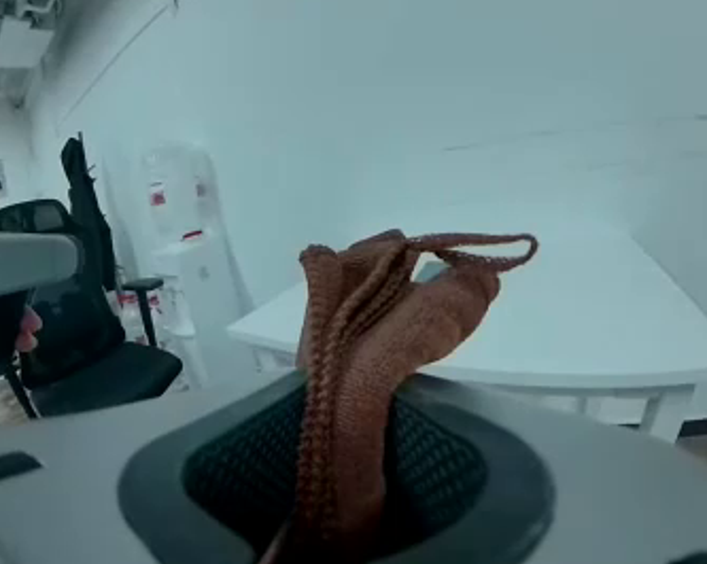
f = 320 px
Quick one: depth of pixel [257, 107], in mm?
~1158 mm.
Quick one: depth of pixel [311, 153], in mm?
~1123 mm.
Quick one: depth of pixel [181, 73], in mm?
~1303 mm.
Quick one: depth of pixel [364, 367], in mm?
~91 mm.
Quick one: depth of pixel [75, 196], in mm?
~1765 mm.
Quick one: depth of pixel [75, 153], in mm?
~1699 mm.
